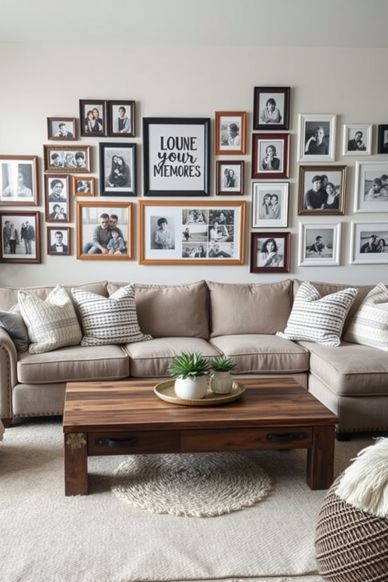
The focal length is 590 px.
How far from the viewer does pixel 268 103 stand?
4778mm

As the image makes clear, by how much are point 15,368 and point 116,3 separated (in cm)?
244

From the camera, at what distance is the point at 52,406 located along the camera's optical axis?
12.1 feet

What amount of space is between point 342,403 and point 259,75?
273 cm

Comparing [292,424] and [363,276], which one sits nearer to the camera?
[292,424]

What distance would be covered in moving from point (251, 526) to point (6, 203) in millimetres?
3301

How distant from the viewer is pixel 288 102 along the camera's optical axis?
477 cm

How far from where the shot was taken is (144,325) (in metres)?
4.34

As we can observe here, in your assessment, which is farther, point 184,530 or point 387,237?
point 387,237

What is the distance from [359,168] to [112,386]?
2.87 meters

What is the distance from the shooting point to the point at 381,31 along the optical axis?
4450 millimetres

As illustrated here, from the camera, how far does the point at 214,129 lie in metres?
4.78

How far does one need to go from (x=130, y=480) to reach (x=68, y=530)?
1.70ft

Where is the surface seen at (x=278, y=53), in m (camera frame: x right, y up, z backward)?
(0.68, 1.90, -4.75)

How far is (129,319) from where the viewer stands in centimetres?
414

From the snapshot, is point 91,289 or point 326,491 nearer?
point 326,491

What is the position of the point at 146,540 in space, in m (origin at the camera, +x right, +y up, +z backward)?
(-0.19, -1.01, -2.37)

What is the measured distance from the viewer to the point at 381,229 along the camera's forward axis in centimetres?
496

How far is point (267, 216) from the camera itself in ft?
16.0

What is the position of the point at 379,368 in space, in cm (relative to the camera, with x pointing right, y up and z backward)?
(111, -46, -353)

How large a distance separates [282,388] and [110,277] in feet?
6.88
